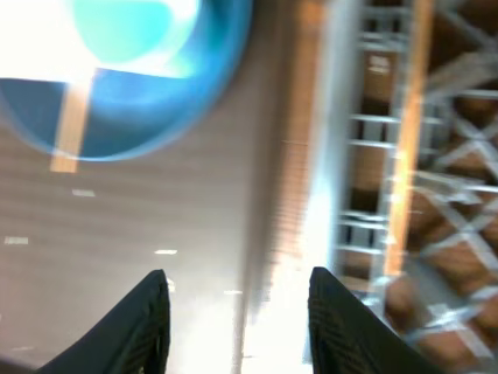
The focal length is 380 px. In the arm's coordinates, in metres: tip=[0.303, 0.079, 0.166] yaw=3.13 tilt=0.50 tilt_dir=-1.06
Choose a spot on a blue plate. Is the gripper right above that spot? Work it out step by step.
Blue plate: at (146, 110)
Spot straight below the gripper: (295, 213)
Gap right in the picture ≈ -0.113 m
Gap up in the picture ≈ 0.074 m
Picture right, in the arm's axes = (cos(yaw), sin(yaw)) = (cos(3.13), sin(3.13)) = (-1.000, 0.012)
Picture up, in the arm's axes = (-sin(yaw), cos(yaw)) = (-0.012, -1.000)
Move = gap right * picture right + gap up * picture up = -0.113 * (-1.000, 0.012) + 0.074 * (-0.012, -1.000) = (0.112, -0.075) m
Goal = tip + move = (0.303, 0.079) + (0.112, -0.075) = (0.415, 0.004) m
Distance to move = sqrt(0.112^2 + (-0.075)^2) = 0.135 m
Lined up (within 0.02 m)? 0.135 >= 0.02, so no
